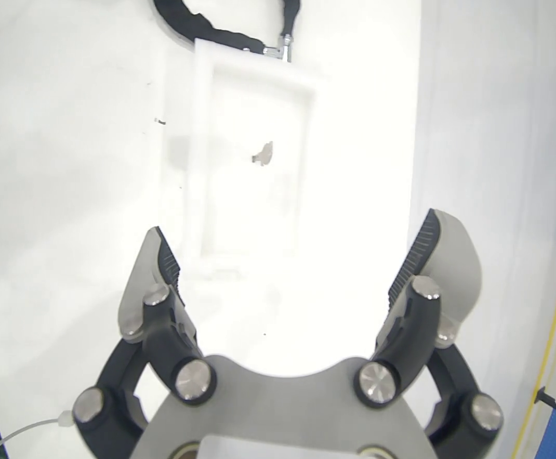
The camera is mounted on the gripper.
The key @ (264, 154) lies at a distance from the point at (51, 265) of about 0.27 meters.
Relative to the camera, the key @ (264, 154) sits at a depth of 0.31 meters.
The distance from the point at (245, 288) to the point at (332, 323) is 0.16 meters.
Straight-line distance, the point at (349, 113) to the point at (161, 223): 0.29 meters.
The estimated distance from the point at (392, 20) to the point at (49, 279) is 0.56 meters.
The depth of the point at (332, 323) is 0.41 meters.
